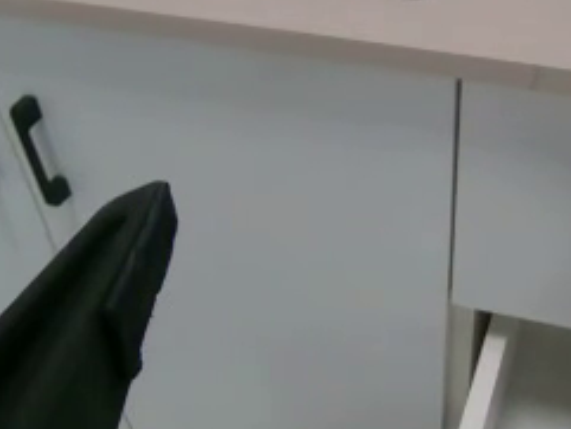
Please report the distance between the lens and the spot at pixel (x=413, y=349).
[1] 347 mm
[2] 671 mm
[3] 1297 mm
2
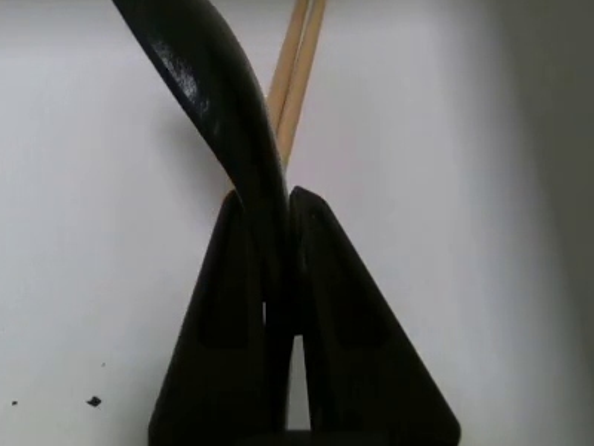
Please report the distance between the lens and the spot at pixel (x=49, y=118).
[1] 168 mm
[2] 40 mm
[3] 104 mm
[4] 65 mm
1
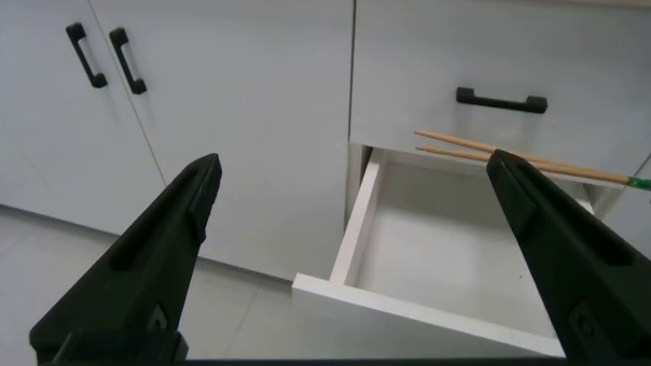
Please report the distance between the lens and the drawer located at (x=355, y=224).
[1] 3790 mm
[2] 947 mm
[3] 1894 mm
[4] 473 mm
4
